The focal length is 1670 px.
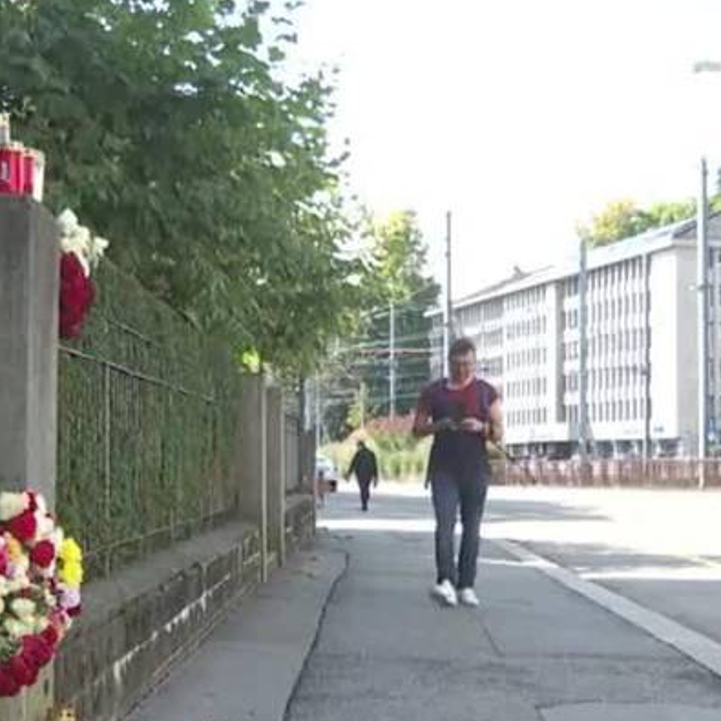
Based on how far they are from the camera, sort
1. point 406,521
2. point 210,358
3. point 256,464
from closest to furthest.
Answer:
point 210,358 < point 256,464 < point 406,521

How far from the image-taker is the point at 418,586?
14.0m

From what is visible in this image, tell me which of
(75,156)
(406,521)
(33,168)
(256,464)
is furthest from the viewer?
(406,521)

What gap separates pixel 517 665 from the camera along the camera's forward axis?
8.89 m

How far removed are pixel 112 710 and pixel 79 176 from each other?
3.06m

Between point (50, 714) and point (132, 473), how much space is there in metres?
3.12

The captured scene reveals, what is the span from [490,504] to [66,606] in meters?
38.5

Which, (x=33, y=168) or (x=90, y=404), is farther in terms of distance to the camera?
(x=90, y=404)

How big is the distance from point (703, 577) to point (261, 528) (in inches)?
174

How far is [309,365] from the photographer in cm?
1839

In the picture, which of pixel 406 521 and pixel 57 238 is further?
pixel 406 521

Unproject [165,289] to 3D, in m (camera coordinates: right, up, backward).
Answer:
(-1.25, 0.45, -10.76)

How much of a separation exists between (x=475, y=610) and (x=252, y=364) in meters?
6.20

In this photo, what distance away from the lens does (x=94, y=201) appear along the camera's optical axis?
8.73 metres

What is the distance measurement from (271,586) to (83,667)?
7.98m

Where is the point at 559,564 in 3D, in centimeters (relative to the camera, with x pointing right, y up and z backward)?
(216, -222, -1805)

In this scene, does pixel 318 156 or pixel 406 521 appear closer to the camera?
pixel 318 156

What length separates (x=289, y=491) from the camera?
20413 mm

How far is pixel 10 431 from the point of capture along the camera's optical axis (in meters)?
5.20

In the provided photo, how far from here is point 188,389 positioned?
10.4m

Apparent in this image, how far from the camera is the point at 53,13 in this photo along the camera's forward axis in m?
8.55

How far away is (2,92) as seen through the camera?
835 cm

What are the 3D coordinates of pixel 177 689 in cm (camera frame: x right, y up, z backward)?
(-86, -154, -777)
